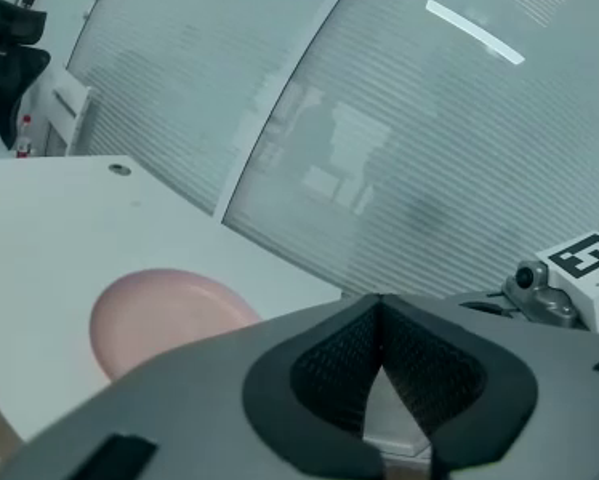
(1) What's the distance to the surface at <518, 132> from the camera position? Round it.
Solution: around 40 cm
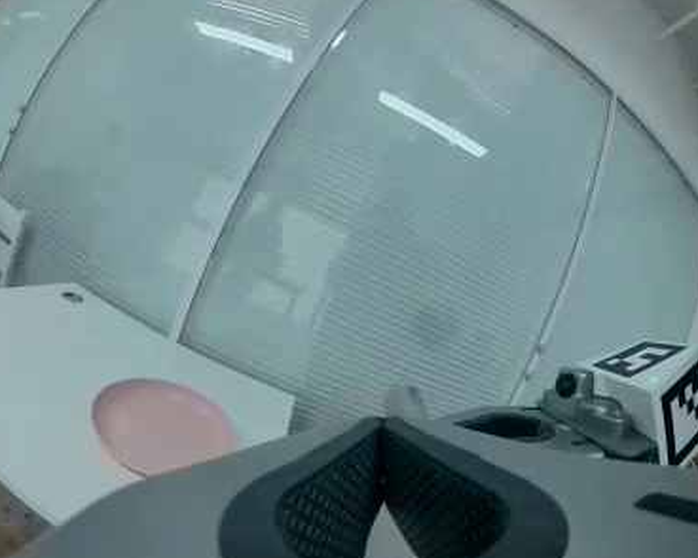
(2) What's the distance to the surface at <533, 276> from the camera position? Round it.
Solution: around 85 cm
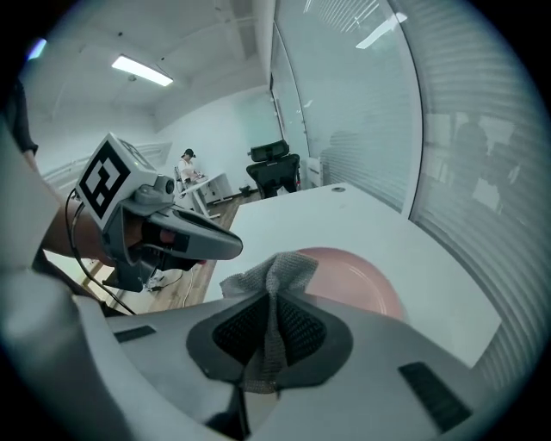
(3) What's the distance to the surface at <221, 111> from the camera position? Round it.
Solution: around 228 cm
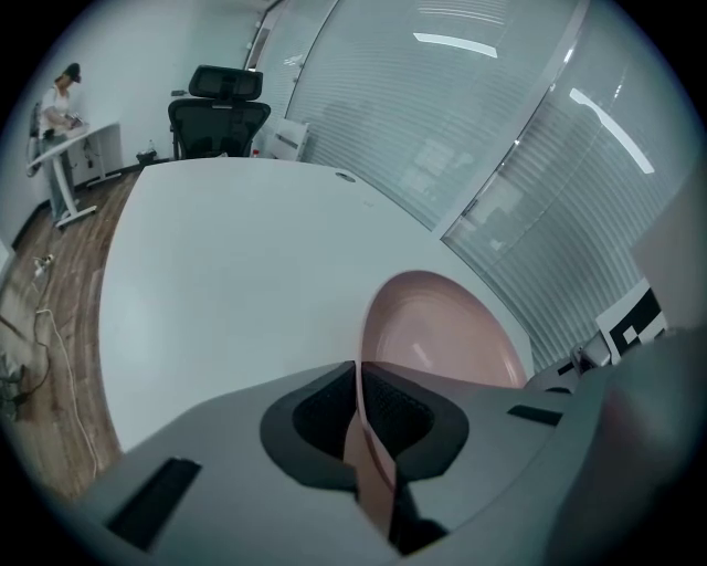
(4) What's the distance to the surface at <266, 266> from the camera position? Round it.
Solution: around 15 cm
